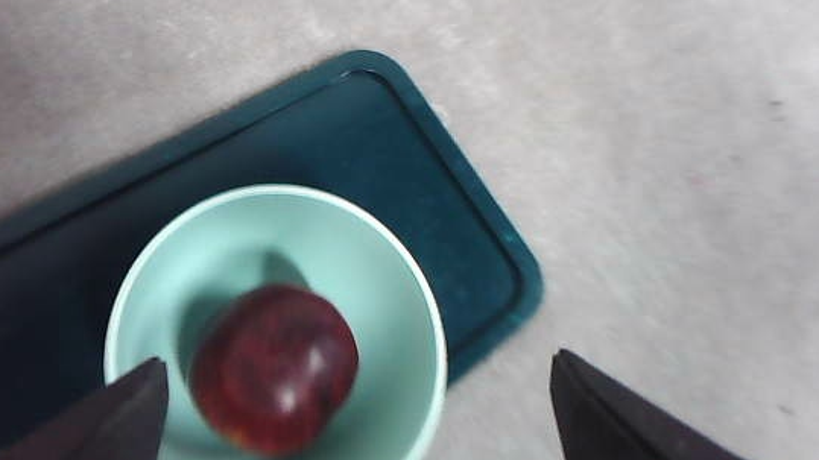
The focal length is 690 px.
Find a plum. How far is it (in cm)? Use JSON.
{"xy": [277, 369], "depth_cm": 24.3}
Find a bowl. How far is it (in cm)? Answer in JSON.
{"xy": [418, 298], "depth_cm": 27.3}
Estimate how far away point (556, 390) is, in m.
0.120
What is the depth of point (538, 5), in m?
0.418
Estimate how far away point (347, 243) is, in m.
0.284
